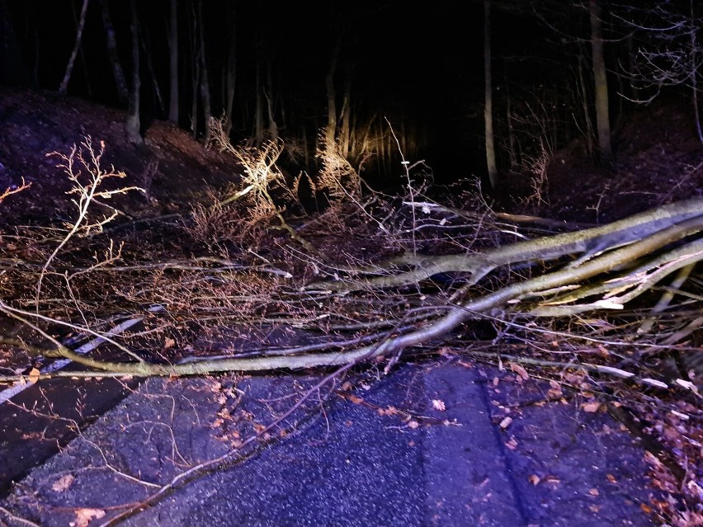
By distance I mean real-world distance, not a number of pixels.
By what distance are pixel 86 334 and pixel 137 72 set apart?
13654 mm

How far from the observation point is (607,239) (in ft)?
17.0

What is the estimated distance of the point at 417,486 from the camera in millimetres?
3432

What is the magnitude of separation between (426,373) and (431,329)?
418mm

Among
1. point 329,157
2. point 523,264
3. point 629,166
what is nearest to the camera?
point 523,264

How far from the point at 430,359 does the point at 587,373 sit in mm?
1446

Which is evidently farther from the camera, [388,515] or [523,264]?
[523,264]

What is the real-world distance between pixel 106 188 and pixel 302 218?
17.5ft

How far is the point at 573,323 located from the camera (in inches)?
220

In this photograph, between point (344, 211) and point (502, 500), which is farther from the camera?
point (344, 211)

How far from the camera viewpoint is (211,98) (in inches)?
1292

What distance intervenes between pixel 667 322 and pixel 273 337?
4.11 meters

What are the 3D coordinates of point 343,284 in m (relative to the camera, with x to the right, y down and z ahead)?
(-0.09, 0.24, 6.00)

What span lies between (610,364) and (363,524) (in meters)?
3.08

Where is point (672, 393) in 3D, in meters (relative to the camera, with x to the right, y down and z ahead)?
(2.77, 1.13, 4.54)

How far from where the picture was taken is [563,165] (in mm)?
18797

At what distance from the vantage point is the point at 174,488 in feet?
11.1

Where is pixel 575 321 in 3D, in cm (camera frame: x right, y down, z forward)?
(227, 59, 534)

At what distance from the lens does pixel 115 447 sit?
3812mm

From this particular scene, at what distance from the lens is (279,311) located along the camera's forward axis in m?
6.32

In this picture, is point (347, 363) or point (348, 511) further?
point (347, 363)

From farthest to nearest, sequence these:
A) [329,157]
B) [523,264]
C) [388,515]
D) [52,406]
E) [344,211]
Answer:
1. [344,211]
2. [329,157]
3. [523,264]
4. [52,406]
5. [388,515]

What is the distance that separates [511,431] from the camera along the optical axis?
4012mm
